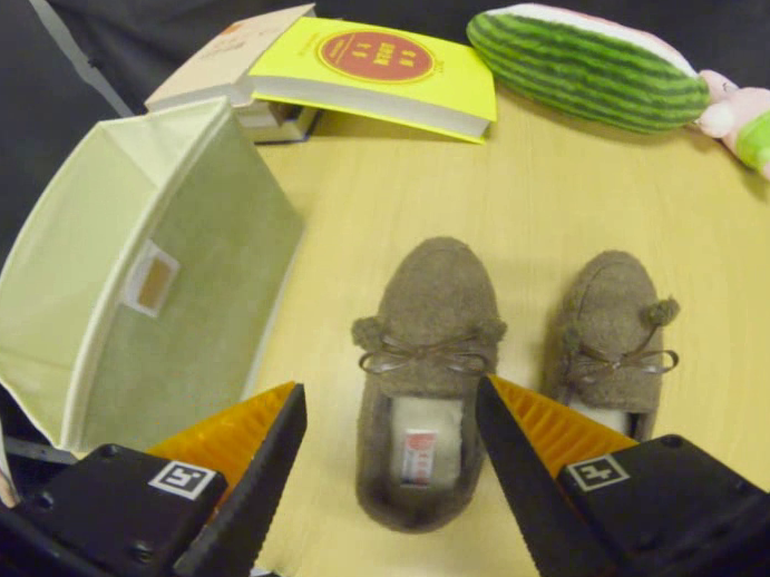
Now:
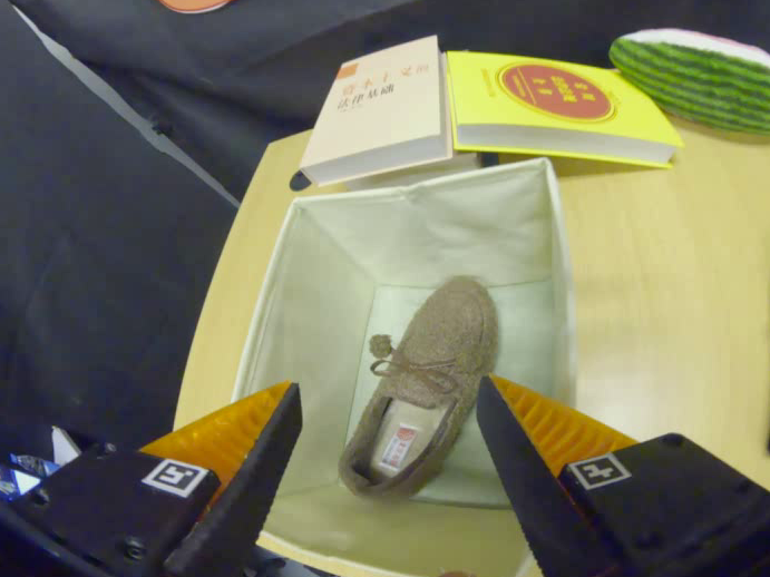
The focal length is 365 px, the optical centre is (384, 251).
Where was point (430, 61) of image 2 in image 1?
[284, 25]
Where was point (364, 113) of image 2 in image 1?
[211, 63]
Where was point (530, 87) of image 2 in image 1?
[348, 49]
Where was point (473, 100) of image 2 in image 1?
[277, 56]
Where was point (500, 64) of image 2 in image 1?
[342, 29]
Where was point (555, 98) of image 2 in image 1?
[365, 60]
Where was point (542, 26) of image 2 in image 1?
[430, 3]
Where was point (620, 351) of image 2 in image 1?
[325, 301]
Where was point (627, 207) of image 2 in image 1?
[406, 171]
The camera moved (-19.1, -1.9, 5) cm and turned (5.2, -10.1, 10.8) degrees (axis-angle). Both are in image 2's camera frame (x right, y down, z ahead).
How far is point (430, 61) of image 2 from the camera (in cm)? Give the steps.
Same point in image 1: (284, 25)
Lens distortion: too large to triangulate
Depth ≈ 42.7 cm
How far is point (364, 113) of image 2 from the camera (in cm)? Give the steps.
Same point in image 1: (211, 63)
Lens distortion: too large to triangulate
Depth ≈ 41.0 cm
